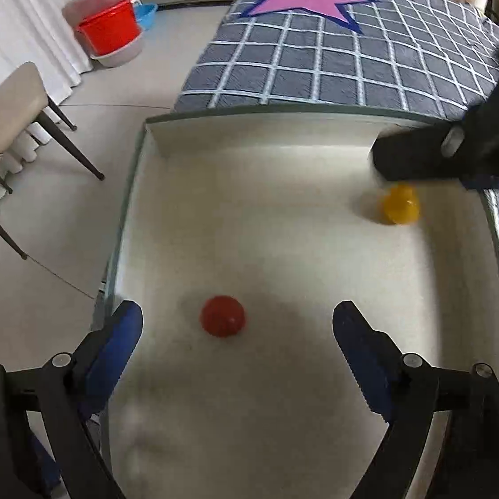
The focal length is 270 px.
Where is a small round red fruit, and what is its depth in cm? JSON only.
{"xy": [223, 315], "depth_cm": 12.0}
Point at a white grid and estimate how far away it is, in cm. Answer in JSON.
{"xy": [346, 58], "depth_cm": 21.1}
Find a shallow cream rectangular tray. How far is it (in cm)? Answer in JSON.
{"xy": [278, 133], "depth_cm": 16.6}
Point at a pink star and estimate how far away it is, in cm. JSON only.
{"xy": [305, 0], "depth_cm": 27.4}
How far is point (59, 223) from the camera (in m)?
0.86
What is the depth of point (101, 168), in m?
0.92
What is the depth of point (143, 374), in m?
0.13
